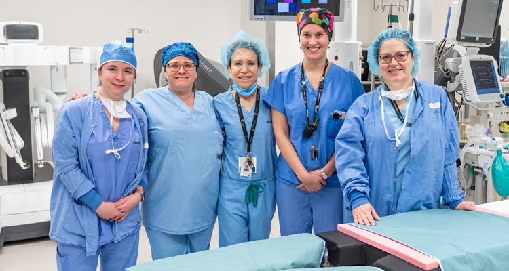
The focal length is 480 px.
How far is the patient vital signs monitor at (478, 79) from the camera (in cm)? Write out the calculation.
Edge pixels: (481, 54), (481, 103)
Actual size ≈ 31.4 cm
Size in the image = 103 - 54 = 49 px
Depth = focal length · actual size / size in the image = 480 · 31.4 / 49 = 307.6 cm
